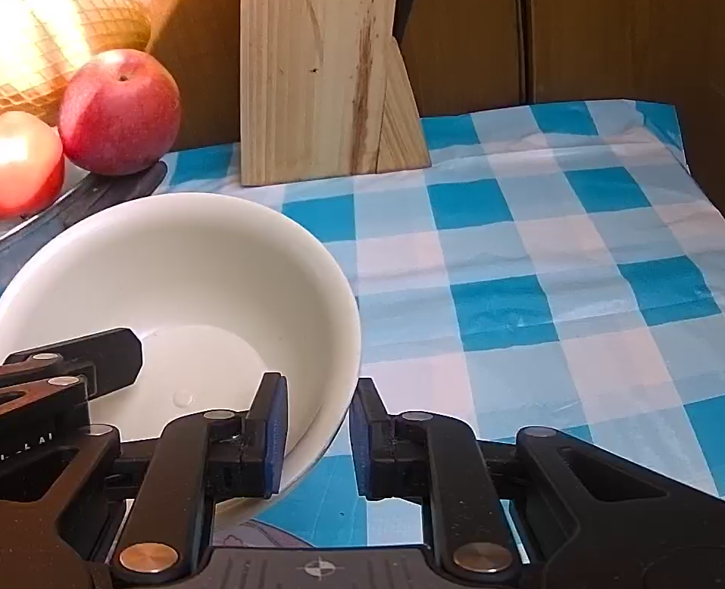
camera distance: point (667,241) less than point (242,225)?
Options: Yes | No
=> No
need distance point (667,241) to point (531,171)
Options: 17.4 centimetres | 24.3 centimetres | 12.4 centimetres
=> 12.4 centimetres
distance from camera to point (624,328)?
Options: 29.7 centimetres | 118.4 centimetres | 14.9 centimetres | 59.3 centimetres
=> 29.7 centimetres
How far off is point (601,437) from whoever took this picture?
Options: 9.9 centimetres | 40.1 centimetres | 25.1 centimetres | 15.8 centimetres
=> 25.1 centimetres
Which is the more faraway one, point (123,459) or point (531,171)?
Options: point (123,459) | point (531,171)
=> point (531,171)
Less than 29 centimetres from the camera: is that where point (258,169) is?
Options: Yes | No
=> No
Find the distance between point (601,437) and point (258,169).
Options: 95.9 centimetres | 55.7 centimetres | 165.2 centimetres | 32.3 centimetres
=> 32.3 centimetres
